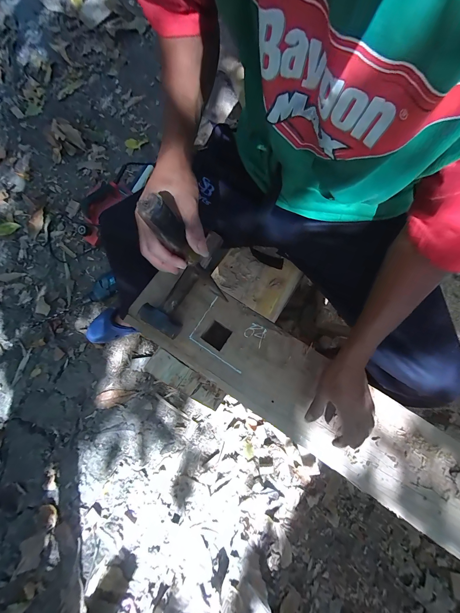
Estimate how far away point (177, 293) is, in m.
0.520
